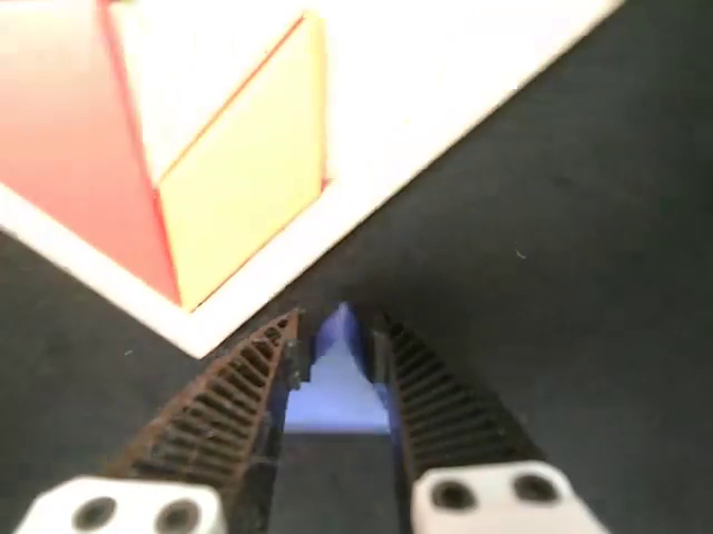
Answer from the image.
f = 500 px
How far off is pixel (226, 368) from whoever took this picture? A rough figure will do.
The camera is 4 in from pixel (226, 368).
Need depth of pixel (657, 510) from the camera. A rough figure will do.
Depth: 7 in.
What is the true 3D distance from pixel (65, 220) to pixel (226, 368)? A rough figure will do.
About 2 in.
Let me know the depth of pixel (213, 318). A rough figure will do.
Approximately 5 in.
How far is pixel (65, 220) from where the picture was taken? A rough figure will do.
About 5 in.
